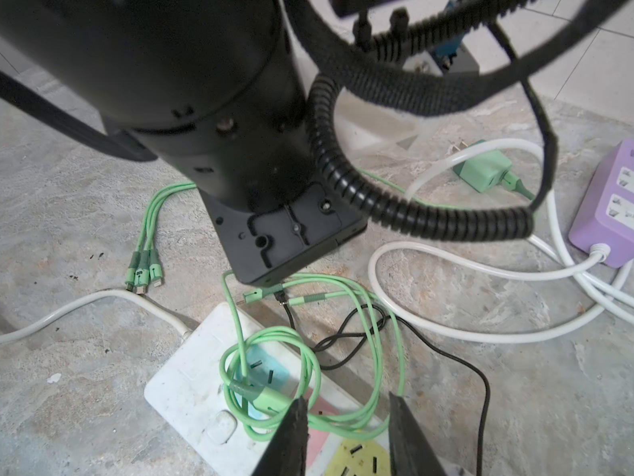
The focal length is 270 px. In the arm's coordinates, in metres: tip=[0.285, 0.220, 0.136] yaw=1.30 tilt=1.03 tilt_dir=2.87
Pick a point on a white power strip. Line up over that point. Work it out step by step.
White power strip: at (183, 393)
Spot straight below the gripper: (344, 426)
Error right in the image ≈ -0.107 m
Error up in the image ≈ 0.019 m
Image right, in the arm's axes = (cos(yaw), sin(yaw)) = (cos(1.30), sin(1.30)) = (0.267, 0.964)
Image up, in the arm's axes = (-sin(yaw), cos(yaw)) = (-0.964, 0.267)
Move = error right · image right + error up · image up = -0.107 · (0.267, 0.964) + 0.019 · (-0.964, 0.267) = (-0.047, -0.098) m
New position = tip + move = (0.285, 0.220) + (-0.047, -0.098) = (0.238, 0.122) m
Length of the move = √((-0.047)² + (-0.098)²) = 0.109 m
Lined up to begin with (within 0.02 m)? 0.109 ≥ 0.02, so no
